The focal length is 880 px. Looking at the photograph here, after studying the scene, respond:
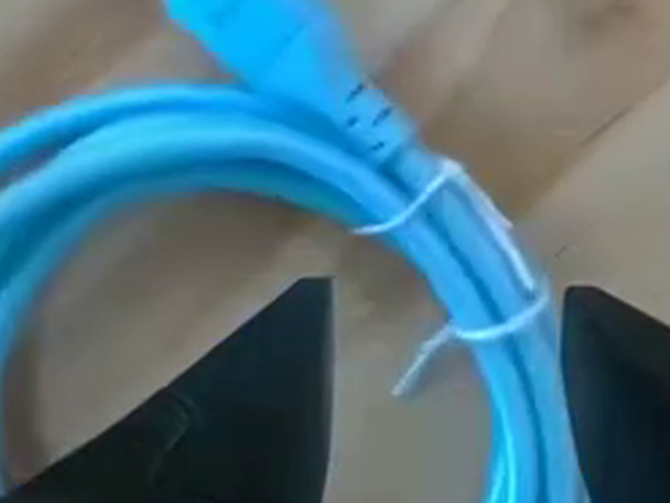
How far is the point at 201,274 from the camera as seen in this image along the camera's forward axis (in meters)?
0.172

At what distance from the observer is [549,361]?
0.521 ft

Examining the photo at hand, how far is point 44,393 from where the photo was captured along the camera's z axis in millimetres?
178

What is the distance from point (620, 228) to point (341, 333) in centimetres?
5.9

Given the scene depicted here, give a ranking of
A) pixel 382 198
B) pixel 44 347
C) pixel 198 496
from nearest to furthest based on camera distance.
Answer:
pixel 198 496, pixel 382 198, pixel 44 347

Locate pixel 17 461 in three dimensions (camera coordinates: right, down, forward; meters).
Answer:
(-0.063, 0.041, 0.181)

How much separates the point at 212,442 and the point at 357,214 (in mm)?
92

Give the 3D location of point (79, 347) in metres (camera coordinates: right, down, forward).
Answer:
(-0.050, 0.018, 0.175)

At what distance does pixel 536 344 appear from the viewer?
0.517 ft

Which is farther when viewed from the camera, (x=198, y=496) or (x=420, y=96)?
(x=420, y=96)

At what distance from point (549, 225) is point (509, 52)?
35 mm

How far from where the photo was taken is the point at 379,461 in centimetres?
18.4

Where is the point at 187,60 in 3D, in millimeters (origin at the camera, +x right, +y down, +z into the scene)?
(-27, -35, 160)

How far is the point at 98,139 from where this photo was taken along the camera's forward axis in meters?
0.152

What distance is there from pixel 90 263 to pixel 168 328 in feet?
0.064

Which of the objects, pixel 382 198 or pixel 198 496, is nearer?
pixel 198 496

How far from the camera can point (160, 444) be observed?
0.069 m

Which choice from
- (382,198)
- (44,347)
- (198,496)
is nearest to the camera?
(198,496)

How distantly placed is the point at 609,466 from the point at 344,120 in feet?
0.249

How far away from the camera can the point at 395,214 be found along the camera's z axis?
15.1 centimetres

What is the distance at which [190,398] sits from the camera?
3.00 inches

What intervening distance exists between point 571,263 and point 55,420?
0.107 m
